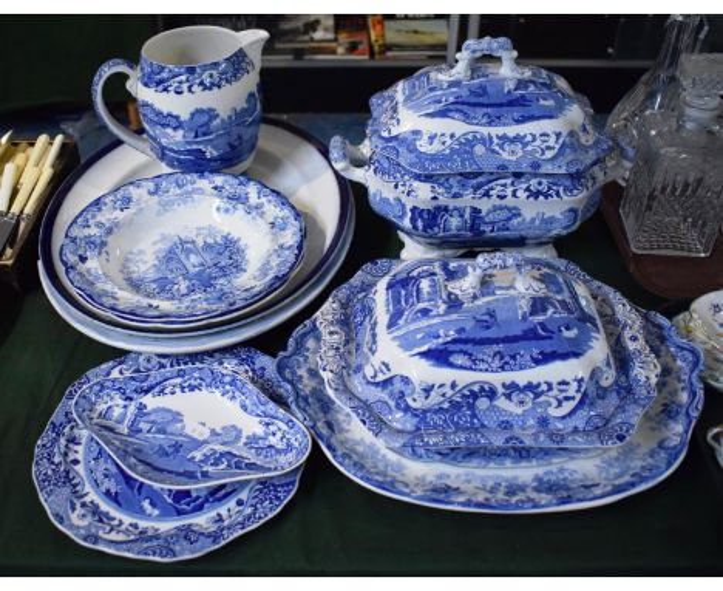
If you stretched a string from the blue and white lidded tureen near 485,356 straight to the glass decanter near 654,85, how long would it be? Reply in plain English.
I get 0.599 metres.
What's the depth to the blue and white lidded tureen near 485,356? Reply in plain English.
It's about 1.030 metres away.
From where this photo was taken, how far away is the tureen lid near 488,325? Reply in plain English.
That's 1.038 metres.
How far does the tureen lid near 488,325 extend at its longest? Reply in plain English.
0.221 metres or so.
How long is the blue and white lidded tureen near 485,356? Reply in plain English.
Around 0.319 metres long.
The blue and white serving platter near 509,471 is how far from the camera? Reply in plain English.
Maybe 1.048 metres.
